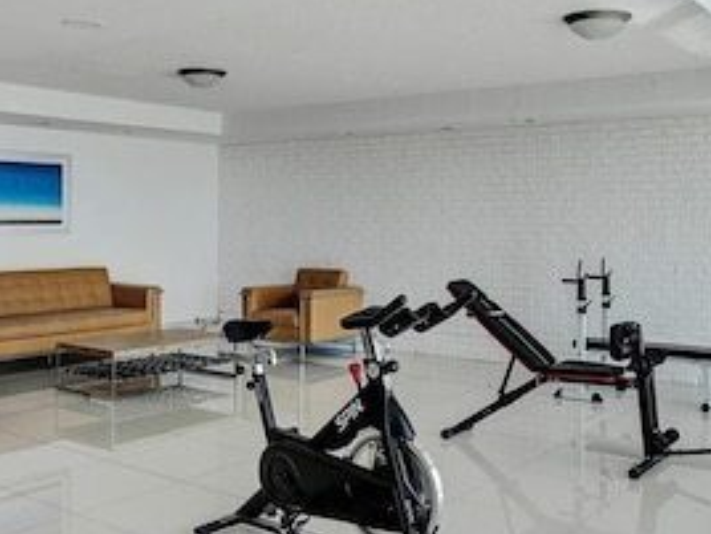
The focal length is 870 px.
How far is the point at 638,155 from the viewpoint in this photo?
26.2 ft

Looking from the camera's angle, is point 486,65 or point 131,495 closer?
point 131,495

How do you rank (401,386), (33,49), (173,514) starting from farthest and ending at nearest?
(401,386) > (33,49) > (173,514)

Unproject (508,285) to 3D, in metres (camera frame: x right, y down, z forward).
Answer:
(1.55, 0.17, 8.83)

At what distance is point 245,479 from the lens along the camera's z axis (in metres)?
4.90

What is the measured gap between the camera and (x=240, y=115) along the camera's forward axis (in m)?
9.90

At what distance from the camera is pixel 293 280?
1051 cm

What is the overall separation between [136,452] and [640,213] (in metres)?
4.98

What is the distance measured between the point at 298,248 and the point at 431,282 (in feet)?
6.22

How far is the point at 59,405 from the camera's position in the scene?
22.7 ft

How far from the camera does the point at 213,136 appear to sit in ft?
33.2

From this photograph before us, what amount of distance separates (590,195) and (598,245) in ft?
1.61

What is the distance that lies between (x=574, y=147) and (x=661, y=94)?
1542mm

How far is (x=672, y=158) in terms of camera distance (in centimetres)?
780

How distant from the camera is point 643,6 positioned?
4769 millimetres

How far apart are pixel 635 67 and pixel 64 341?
211 inches

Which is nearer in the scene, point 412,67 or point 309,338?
point 412,67

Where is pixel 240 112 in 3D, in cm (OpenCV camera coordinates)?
(-130, -175, 981)

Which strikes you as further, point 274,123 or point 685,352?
point 274,123

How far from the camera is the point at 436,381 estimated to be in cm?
803

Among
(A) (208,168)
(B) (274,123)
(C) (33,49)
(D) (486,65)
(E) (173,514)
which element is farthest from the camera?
(A) (208,168)

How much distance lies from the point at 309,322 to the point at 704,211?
3908mm

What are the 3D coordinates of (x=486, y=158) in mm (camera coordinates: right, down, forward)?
(1366, -1142, 8985)
